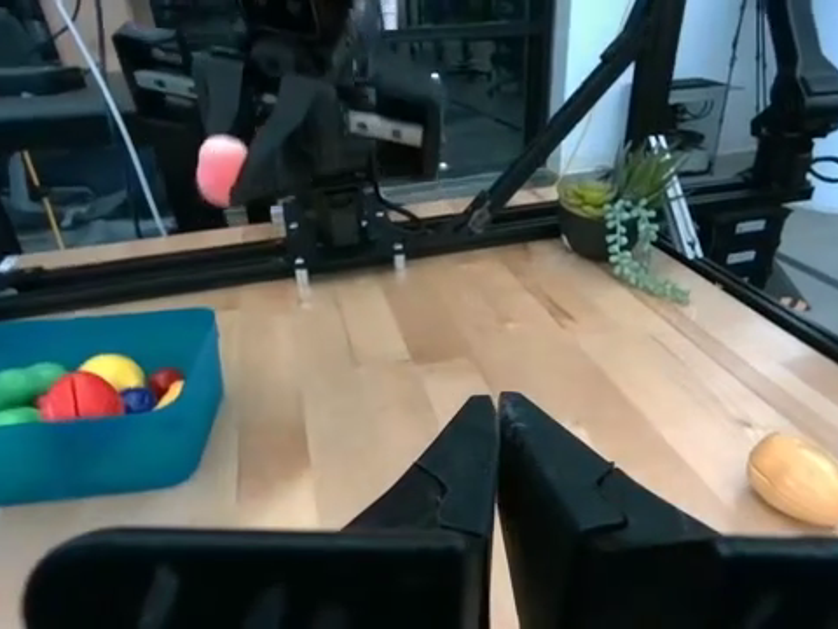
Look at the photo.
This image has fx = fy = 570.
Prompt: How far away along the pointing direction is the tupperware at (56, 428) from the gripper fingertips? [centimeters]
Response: around 18.0 cm

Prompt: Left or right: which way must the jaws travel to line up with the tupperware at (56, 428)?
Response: left

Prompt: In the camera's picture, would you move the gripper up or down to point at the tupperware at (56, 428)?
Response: down

